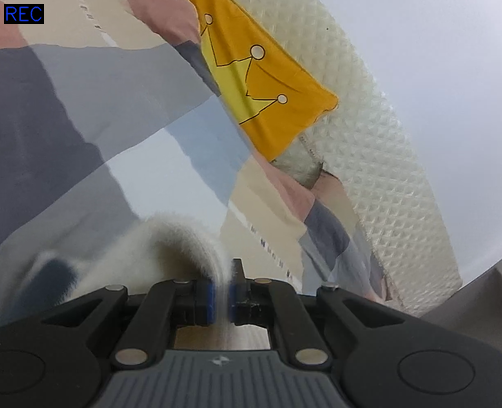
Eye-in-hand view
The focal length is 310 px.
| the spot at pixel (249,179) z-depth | 660 mm. |
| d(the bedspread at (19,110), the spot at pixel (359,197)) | 1120 mm. |
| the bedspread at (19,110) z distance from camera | 183 mm. |
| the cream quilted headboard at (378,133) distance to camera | 1058 mm. |
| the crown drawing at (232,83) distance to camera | 812 mm. |
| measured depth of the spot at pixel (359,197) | 1127 mm. |
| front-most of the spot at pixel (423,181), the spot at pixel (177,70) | The spot at pixel (177,70). |
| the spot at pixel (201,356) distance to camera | 61 mm. |
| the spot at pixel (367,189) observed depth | 1120 mm. |
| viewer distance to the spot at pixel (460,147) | 1117 mm. |
